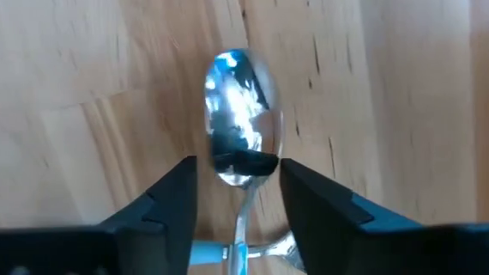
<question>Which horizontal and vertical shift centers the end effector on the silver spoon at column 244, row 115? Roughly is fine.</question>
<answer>Left 0 in, up 1 in.</answer>
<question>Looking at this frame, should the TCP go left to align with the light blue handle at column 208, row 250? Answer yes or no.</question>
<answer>Yes.</answer>
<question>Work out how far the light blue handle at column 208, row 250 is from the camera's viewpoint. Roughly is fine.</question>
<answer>5 in.</answer>
